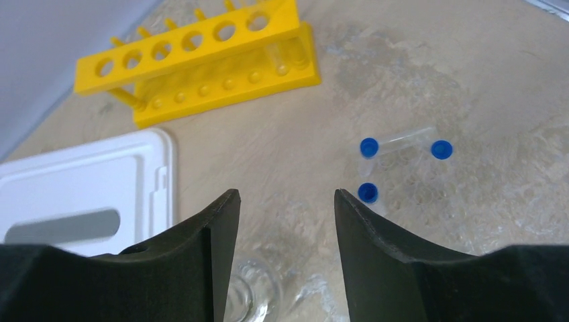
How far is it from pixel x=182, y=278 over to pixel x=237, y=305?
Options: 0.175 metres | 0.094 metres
0.175 metres
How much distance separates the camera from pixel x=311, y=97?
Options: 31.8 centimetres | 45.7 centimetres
31.8 centimetres
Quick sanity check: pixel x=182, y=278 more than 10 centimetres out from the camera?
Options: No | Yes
No
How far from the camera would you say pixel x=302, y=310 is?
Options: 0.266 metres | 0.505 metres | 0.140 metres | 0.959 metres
0.266 metres
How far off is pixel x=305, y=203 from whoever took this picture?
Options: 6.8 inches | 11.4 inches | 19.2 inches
11.4 inches
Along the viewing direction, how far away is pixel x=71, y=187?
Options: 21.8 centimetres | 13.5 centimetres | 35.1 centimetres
35.1 centimetres
